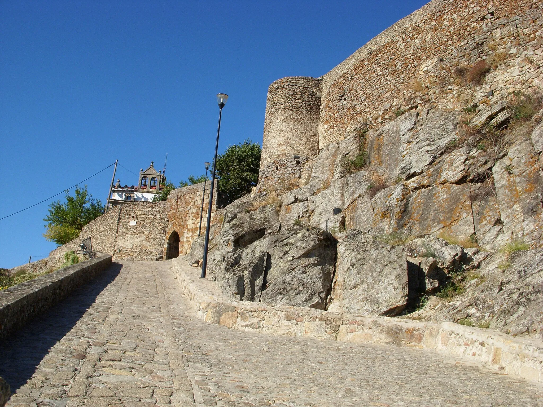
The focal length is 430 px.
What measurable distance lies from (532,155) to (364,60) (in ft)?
30.9

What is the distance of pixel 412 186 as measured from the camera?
36.2ft

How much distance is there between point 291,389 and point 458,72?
39.1 ft

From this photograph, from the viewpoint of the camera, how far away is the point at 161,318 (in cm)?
726

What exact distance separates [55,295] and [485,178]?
9.23 metres

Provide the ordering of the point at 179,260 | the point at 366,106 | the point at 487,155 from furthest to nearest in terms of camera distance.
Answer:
the point at 179,260 > the point at 366,106 > the point at 487,155

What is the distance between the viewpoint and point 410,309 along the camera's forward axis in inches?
316

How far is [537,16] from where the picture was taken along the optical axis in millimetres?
11383

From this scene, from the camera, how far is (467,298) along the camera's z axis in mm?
7441

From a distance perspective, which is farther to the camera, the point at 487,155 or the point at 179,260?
the point at 179,260

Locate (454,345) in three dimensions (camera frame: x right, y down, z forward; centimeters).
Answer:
(242, 187, 564)

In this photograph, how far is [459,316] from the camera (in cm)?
702

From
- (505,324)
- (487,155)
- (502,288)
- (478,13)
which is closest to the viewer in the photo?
(505,324)

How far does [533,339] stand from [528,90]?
8156 mm

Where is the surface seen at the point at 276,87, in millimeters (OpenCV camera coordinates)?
(239, -5094, 18797)

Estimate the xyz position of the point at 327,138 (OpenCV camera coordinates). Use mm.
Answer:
(2247, -2611, 17312)

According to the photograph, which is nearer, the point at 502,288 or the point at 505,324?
the point at 505,324

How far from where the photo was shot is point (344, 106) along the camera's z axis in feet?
55.8

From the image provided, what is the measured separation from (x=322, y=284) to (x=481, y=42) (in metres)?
8.91

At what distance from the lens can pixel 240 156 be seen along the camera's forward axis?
84.2ft

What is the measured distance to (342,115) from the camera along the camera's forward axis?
55.5 feet

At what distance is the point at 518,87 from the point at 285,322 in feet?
29.1

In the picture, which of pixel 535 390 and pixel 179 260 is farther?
pixel 179 260
